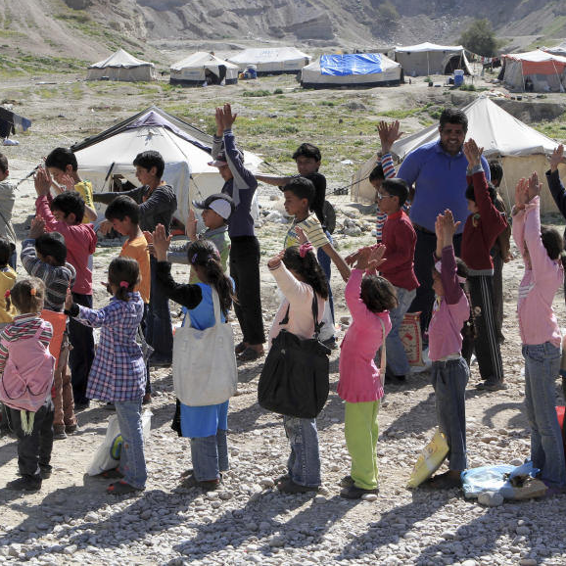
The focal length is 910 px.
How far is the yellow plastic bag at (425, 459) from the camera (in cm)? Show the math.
Endpoints: (445, 436), (408, 488)
Actual size ≈ 37.1 cm
Size in pixels = √((445 − 408)² + (488 − 436)²) = 64 px
Distance from the camera = focal length × actual size ÷ size in pixels = 910 × 37.1 ÷ 64 = 527.5 cm
